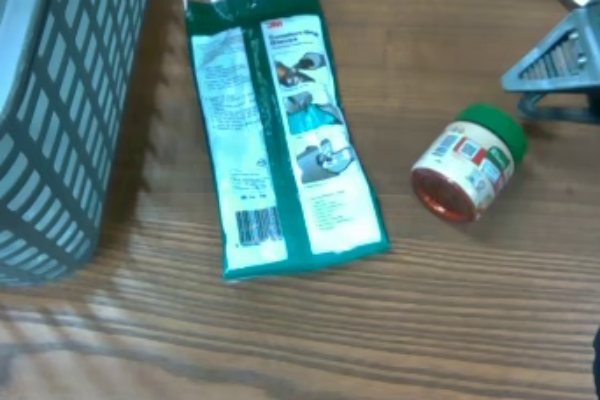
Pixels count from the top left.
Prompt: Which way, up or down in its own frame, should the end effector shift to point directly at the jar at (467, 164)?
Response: down

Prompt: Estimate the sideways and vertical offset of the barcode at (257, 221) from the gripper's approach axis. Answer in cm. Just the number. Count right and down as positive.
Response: -3.5, 19.3

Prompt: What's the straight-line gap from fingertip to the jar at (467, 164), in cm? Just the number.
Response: 37.3

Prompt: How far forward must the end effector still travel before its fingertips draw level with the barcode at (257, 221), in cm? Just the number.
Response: 32.5

